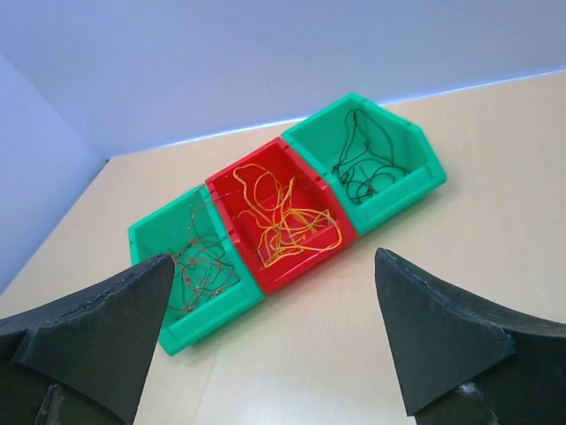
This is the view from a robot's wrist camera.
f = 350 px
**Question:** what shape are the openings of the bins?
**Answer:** they're roughly rectangular.

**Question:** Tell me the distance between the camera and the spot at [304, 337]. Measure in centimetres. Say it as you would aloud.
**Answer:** thirty-five centimetres

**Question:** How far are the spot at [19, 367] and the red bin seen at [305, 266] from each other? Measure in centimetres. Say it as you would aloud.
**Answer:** thirty-two centimetres

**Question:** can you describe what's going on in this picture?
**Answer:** three small plastic bins, two green and one red, sit in a diagonal row on a light tan surface with a pale wall behind. each bin holds some loose, tangled wire-like strands. two dark gripper fingers poke in from the lower part of the view.

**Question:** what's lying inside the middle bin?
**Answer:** a tangle of yellow-orange strands

